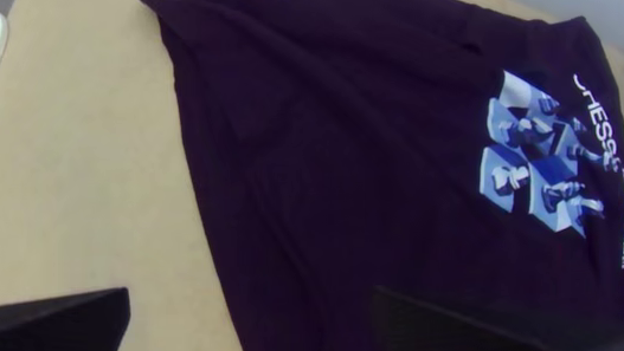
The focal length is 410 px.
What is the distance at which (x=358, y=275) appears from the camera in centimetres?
33.3

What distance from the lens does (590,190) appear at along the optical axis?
1.344 feet

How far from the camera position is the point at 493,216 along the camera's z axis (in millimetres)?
379

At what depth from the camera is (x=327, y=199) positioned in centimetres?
34.6

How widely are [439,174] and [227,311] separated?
0.228 metres

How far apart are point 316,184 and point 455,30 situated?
9.57 inches

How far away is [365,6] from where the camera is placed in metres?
0.405

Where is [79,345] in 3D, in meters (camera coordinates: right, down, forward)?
(-0.047, 0.036, 0.070)

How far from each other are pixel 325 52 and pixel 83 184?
25.3cm

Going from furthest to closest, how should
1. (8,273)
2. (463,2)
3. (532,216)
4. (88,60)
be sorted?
(463,2) → (532,216) → (88,60) → (8,273)

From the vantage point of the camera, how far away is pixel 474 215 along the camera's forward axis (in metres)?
0.375

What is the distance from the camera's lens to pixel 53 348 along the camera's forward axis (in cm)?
6.0

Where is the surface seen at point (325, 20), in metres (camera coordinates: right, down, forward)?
(0.016, -0.153, 0.386)

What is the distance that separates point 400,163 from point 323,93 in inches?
3.71

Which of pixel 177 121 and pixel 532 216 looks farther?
pixel 532 216

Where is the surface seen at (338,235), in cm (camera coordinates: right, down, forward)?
(2.2, 5.0, 33.9)

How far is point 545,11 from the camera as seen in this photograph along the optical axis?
0.630 metres

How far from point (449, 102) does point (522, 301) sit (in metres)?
0.215

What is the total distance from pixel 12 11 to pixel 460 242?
1.759 ft

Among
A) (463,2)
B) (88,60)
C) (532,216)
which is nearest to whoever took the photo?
(88,60)

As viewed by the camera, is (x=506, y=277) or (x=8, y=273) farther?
(x=506, y=277)

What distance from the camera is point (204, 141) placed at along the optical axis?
0.340 metres
